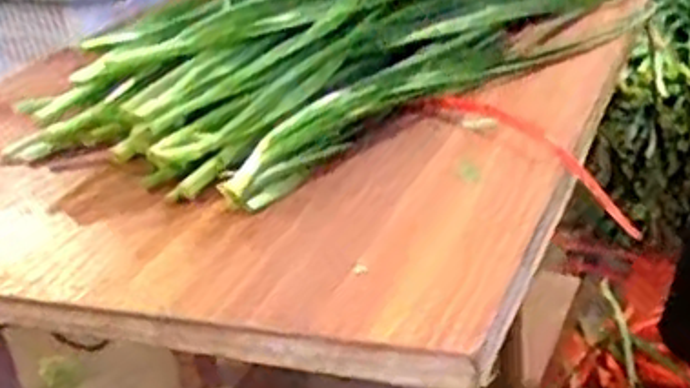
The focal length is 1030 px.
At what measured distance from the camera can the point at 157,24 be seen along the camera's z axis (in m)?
0.54

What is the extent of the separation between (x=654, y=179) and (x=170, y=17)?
0.53 metres

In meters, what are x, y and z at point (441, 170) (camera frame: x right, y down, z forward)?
(0.046, -0.011, 0.486)

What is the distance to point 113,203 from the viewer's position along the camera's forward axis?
0.49 meters

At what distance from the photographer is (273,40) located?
0.54m

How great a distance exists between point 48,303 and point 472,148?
212 millimetres

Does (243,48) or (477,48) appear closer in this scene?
(243,48)

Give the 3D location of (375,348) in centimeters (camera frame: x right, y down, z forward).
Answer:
(1.1, 5.4, 35.9)

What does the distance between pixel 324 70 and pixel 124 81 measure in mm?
101

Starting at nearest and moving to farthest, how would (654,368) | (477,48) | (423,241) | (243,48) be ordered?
1. (423,241)
2. (243,48)
3. (477,48)
4. (654,368)

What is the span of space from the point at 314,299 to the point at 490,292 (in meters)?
0.07

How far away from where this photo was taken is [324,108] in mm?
512

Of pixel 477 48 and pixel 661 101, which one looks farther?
pixel 661 101

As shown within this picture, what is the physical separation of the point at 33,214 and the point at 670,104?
63.3 cm

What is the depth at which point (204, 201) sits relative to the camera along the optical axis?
475mm

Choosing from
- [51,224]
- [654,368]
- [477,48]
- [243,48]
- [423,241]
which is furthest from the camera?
[654,368]

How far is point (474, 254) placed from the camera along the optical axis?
0.41 m

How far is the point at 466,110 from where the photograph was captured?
1.791 ft

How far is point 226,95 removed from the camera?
507 mm

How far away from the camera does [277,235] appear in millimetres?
446

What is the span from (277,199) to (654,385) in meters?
0.42

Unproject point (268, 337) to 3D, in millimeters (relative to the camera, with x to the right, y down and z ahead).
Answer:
(-27, 52, 374)

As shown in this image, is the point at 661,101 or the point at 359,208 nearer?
the point at 359,208
